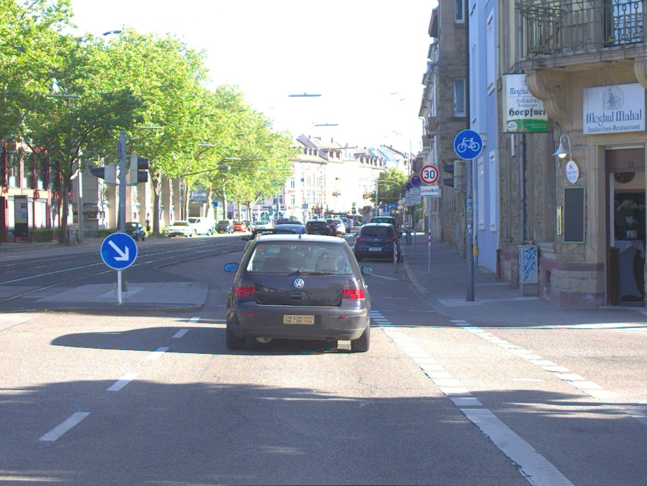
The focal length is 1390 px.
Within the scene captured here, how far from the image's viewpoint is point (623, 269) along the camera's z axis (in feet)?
79.9

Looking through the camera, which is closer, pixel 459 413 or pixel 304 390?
pixel 459 413

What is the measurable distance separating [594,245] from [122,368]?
40.0 ft

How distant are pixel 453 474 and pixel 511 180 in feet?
92.9

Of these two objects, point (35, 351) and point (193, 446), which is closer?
point (193, 446)

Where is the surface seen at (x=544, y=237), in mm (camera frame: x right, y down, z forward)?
(4924, -113, 30819)

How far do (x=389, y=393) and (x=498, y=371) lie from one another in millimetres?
2245

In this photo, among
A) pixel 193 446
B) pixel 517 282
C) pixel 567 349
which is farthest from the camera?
pixel 517 282

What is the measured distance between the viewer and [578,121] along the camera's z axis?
24.3m

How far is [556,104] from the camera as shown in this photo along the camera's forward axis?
24602mm

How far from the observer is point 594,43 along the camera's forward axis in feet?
79.3

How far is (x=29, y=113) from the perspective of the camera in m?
75.5

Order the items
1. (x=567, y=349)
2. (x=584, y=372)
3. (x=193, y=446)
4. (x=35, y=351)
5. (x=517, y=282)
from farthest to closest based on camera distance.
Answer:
(x=517, y=282) → (x=567, y=349) → (x=35, y=351) → (x=584, y=372) → (x=193, y=446)

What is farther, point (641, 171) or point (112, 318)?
point (641, 171)

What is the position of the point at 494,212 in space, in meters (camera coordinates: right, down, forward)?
(5.54, -0.97, 44.87)

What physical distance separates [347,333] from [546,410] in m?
4.03

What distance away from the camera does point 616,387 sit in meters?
13.5

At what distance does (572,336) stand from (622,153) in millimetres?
5521

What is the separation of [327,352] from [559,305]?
10.1 meters

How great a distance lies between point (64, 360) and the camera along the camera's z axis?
15.0m

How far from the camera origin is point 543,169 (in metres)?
30.8

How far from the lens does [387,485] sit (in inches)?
321

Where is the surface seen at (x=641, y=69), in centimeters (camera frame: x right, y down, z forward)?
(540, -291, 2348)
